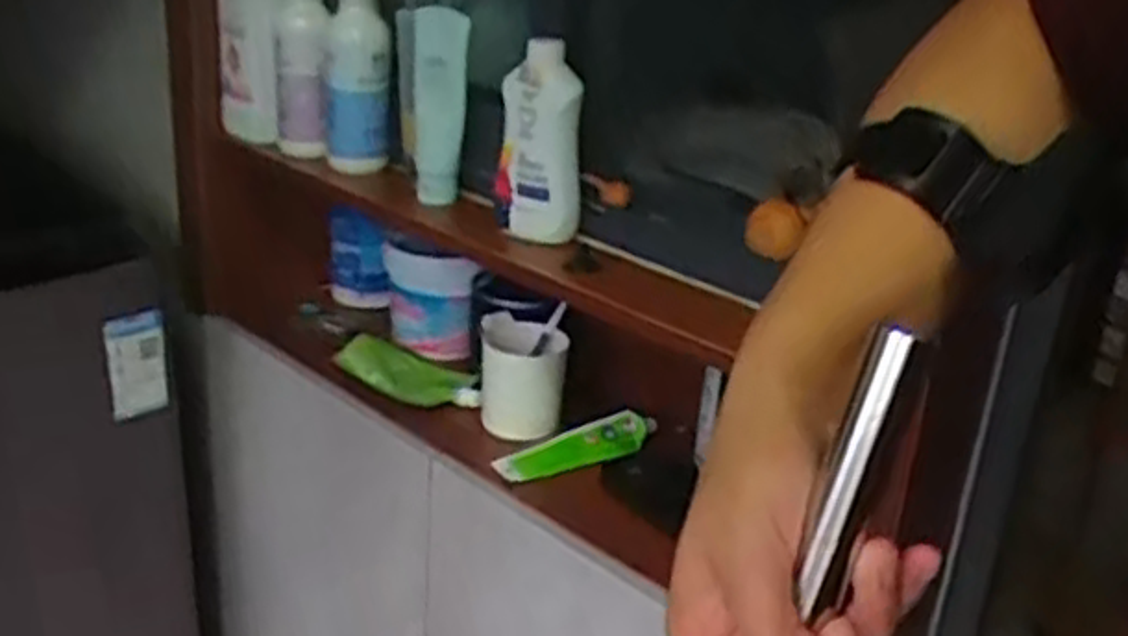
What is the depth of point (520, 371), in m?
1.059
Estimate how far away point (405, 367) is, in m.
1.152
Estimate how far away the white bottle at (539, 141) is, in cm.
96.7
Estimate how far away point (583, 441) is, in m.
1.048
